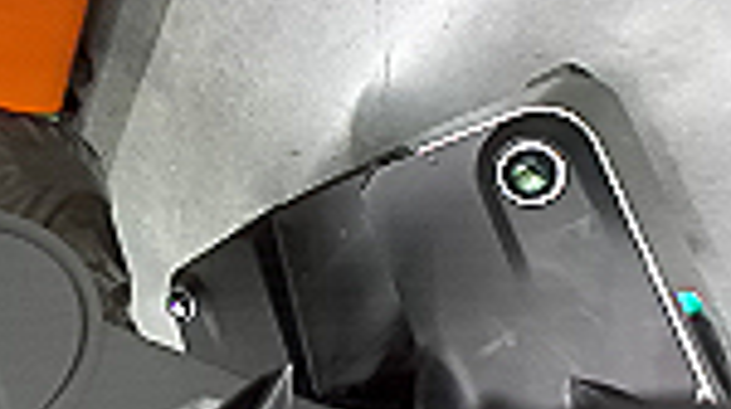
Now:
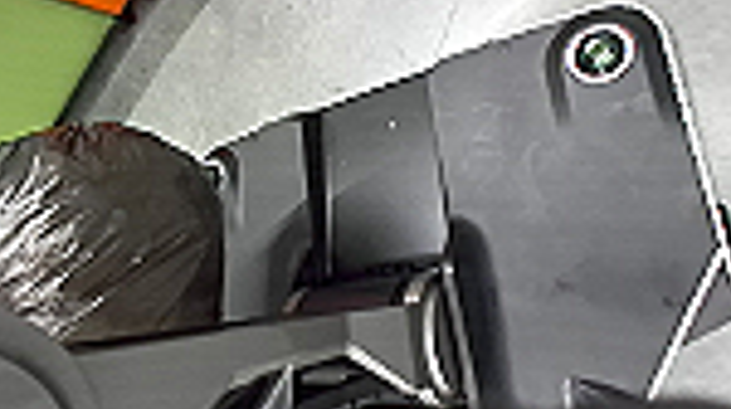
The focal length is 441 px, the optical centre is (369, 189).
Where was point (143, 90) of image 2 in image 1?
[108, 172]
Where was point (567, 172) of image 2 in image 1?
[524, 302]
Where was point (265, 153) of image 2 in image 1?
[225, 275]
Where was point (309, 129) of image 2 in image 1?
[261, 245]
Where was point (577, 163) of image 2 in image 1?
[532, 291]
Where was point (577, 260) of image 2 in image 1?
[552, 395]
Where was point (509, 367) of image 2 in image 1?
out of view
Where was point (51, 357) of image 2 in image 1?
out of view
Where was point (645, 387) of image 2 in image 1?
out of view
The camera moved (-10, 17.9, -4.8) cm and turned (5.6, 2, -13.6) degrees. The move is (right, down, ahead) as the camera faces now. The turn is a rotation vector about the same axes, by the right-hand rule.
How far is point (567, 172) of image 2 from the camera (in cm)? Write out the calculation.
Same point in image 1: (524, 302)
Lens distortion: small
With the camera's turn undone = (524, 302) rotated by (-5.6, -2, 13.6) degrees = (475, 380)
Disparity in y = 380 - 172 = 208 px
Pixels from centre = 380 - 189 = 191 px
Depth = (focal length * move down - pixels from centre * move ahead) / disparity = (441 * 17.9 - 191 * (-4.8)) / 208 = (7893.9 - (-916.8)) / 208 = 8810.7 / 208 = 42.4 cm
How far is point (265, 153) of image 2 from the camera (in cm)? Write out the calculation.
Same point in image 1: (225, 275)
Lens distortion: small
With the camera's turn undone = (225, 275) rotated by (-5.6, -2, 13.6) degrees = (183, 282)
Disparity in y = 282 - 153 = 129 px
Pixels from centre = 282 - 189 = 93 px
Depth = (focal length * move down - pixels from centre * move ahead) / disparity = (441 * 17.9 - 93 * (-4.8)) / 129 = (7893.9 - (-446.4)) / 129 = 8340.3 / 129 = 64.7 cm
